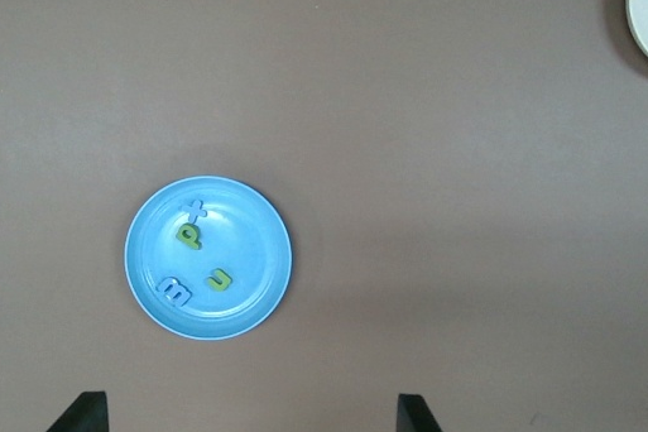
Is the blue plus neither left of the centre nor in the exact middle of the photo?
No

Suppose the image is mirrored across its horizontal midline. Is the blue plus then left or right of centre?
Left

